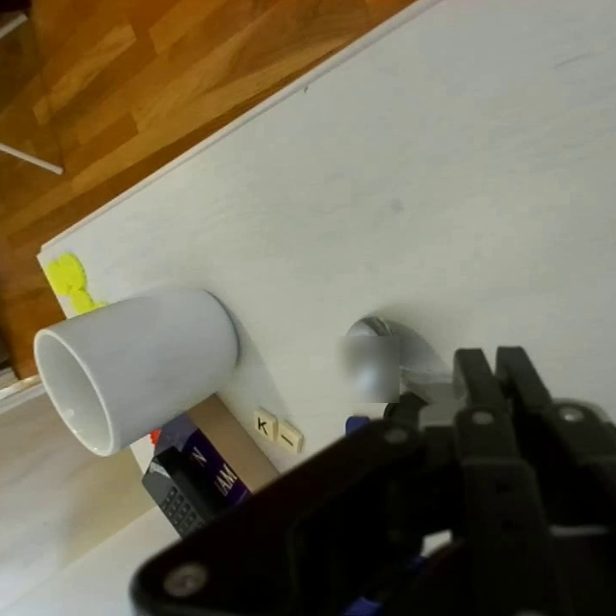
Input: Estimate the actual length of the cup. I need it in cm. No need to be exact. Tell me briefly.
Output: Approximately 12 centimetres.
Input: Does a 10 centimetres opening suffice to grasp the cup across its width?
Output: Yes
